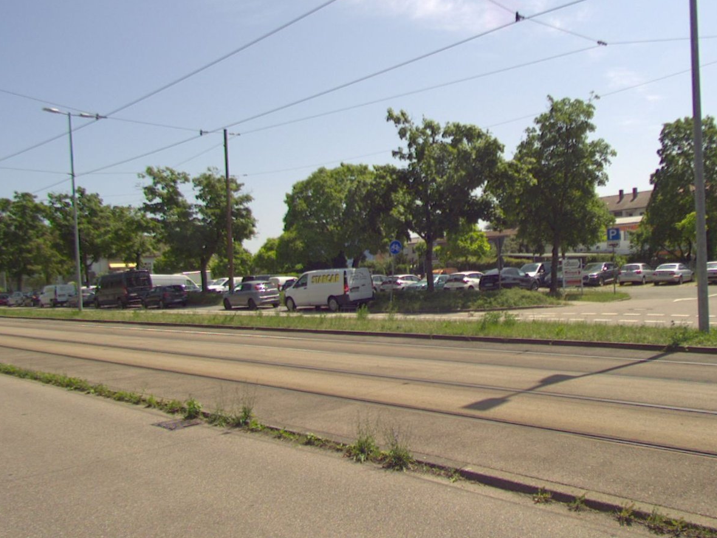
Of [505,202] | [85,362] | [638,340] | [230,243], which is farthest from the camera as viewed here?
[230,243]

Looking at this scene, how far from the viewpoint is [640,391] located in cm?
709

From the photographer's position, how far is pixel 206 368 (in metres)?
11.6

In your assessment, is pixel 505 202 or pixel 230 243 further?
pixel 230 243

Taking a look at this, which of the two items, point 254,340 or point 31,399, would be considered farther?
point 254,340

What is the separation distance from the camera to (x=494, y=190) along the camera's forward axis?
1067 inches

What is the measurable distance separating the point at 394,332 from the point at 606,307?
12.4 meters

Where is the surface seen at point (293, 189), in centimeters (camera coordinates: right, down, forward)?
(-721, -867, 6980)

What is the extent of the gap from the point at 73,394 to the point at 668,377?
879 centimetres

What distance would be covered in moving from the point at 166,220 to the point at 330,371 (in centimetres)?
3649

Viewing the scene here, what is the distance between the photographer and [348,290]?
27278mm

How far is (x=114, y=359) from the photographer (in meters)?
14.2

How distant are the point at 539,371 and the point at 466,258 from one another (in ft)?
152

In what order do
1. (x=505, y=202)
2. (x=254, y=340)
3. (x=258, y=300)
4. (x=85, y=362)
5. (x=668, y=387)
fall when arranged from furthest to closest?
(x=258, y=300) → (x=505, y=202) → (x=254, y=340) → (x=85, y=362) → (x=668, y=387)

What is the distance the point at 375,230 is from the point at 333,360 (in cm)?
1924

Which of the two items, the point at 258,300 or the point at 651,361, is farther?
the point at 258,300

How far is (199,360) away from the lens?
1299cm

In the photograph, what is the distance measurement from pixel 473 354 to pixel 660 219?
4505 centimetres

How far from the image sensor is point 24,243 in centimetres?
7142

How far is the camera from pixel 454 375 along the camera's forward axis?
8965 millimetres

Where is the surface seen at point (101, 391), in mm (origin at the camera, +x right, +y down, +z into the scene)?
(-3792, 1766, 9298)

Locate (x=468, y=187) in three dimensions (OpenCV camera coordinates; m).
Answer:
(4.83, -3.46, 26.32)

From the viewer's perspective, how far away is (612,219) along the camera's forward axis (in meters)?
30.1
